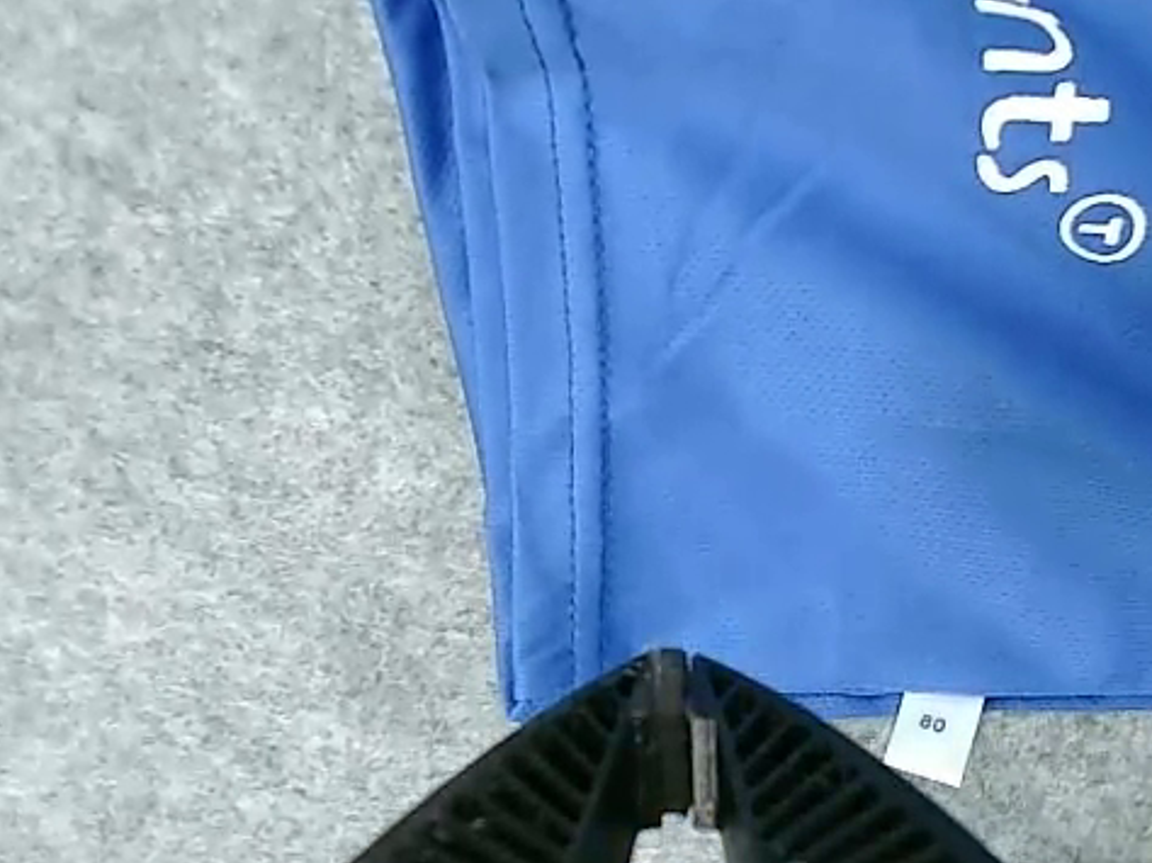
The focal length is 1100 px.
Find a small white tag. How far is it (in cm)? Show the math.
Position in the image: (934, 737)
Endpoints: (896, 720), (973, 744)
Size in pixels = √((973 − 896)² + (744 − 720)²) = 81 px
Real size ≈ 1.5 cm
Distance = focal length × real size / size in pixels = 1100 × 1.5 / 81 = 20.4 cm
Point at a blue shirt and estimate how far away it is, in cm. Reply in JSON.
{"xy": [953, 370], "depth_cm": 18.9}
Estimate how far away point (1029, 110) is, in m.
0.18
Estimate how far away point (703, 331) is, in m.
0.19
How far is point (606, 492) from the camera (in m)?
0.20
